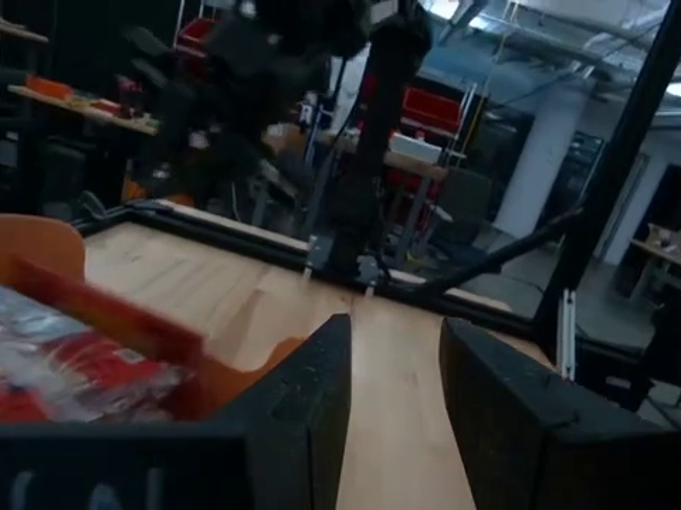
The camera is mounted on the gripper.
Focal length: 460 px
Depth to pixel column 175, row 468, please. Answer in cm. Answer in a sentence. Along the camera's viewing axis, pixel column 175, row 468 is 3.4 cm out.
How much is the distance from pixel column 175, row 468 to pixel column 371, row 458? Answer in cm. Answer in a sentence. The direct distance between pixel column 175, row 468 and pixel column 371, row 458 works out to 38.7 cm.
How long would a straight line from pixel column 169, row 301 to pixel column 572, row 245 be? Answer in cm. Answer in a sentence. The real-world distance between pixel column 169, row 301 and pixel column 572, row 245 is approximately 60.4 cm.
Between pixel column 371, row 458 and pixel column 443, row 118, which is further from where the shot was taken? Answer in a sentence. Measured from the camera, the farther of pixel column 443, row 118 and pixel column 371, row 458 is pixel column 443, row 118.
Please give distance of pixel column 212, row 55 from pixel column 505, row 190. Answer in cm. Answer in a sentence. The actual distance between pixel column 212, row 55 and pixel column 505, row 190 is close to 490.9 cm.
